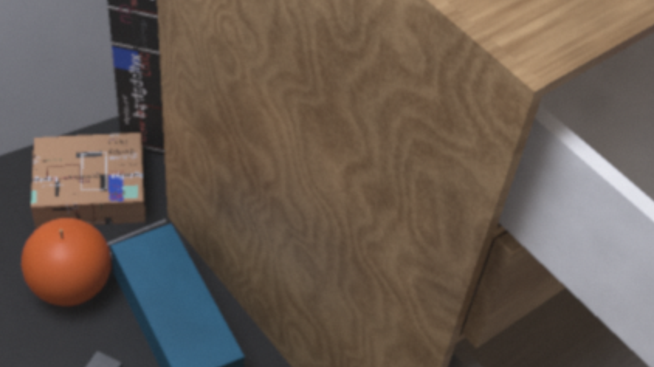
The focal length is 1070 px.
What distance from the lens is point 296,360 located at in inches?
32.15

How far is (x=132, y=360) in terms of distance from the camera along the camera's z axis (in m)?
0.824

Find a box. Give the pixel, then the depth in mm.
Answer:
[89, 178], 894 mm

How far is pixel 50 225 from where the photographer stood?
825 millimetres

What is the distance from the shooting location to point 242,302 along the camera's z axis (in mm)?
858

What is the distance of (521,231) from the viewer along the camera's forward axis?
0.525m

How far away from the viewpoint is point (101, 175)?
0.897 metres

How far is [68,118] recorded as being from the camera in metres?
1.329

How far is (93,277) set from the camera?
817mm
